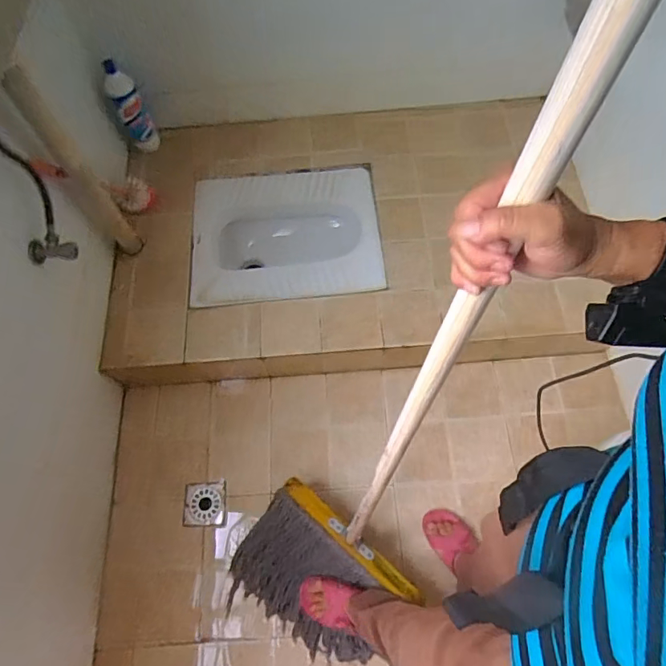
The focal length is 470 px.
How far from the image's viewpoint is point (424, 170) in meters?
1.349

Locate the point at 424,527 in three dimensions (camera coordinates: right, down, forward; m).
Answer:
(0.209, 0.447, 1.081)

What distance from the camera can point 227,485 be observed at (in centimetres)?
117.2

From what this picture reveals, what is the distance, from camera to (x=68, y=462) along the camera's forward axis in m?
1.047

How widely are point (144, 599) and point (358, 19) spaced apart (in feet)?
4.554

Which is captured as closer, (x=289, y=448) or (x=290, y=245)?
(x=289, y=448)

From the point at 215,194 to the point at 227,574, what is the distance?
0.981 m

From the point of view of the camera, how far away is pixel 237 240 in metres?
1.366

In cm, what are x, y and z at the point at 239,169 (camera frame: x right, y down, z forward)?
(-27.1, -47.3, 136.3)

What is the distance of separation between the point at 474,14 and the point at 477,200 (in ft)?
3.332

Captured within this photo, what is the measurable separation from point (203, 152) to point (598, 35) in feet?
4.178

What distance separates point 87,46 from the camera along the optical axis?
1.076 m

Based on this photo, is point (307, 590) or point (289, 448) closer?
point (307, 590)

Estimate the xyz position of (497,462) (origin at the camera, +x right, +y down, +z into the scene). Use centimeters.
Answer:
(38.7, 30.6, 111.1)

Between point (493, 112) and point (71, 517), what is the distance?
1.469 m

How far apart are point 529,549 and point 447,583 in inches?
31.33

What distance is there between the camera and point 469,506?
1093mm

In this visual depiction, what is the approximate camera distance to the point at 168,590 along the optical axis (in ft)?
3.494

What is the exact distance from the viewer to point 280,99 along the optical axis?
137.7 centimetres

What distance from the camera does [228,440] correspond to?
1.223 meters

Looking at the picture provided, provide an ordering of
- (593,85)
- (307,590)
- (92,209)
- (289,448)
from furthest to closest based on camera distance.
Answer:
(289,448) → (92,209) → (307,590) → (593,85)

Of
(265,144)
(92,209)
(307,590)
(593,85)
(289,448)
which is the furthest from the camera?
(265,144)

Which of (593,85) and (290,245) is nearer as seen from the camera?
(593,85)
